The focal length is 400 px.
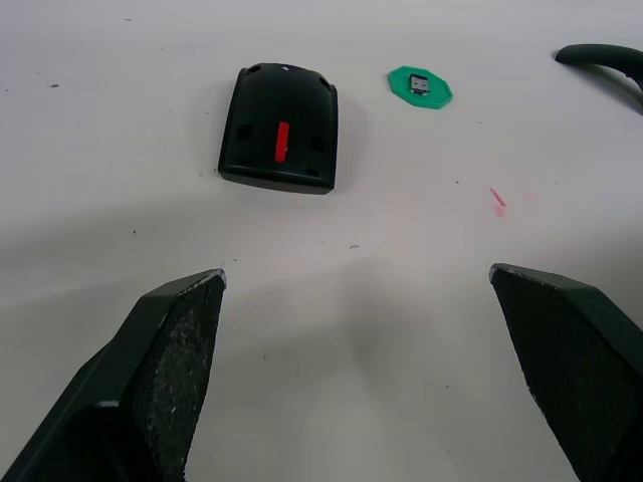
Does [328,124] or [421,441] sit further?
[328,124]

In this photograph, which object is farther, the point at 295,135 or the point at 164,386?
the point at 295,135

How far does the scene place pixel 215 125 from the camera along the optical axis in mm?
217

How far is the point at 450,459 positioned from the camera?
0.131 metres

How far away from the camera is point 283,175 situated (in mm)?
189

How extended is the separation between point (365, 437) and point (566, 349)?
0.085 metres

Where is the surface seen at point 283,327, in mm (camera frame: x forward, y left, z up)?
(153, 15, -31)

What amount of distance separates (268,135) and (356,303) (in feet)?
0.310

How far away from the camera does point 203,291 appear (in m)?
0.087

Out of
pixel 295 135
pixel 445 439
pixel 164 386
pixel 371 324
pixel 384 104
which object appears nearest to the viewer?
pixel 164 386

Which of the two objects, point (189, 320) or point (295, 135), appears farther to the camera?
point (295, 135)

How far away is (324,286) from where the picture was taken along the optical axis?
16.9 cm

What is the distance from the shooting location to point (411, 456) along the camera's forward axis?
0.440ft

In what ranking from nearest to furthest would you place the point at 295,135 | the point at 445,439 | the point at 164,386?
the point at 164,386, the point at 445,439, the point at 295,135

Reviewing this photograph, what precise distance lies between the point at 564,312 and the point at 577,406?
0.053ft

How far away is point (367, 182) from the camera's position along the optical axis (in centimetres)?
21.3

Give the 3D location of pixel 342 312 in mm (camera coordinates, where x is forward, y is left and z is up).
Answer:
(163, -8, -27)

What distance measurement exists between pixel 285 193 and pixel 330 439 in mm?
114

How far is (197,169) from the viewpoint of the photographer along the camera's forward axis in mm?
195

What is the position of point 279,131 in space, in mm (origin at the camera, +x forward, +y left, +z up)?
(198, 22, 58)

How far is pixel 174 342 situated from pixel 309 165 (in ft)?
0.457

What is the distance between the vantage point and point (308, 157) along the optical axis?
0.197 m

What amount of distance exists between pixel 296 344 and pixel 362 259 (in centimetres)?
5.2
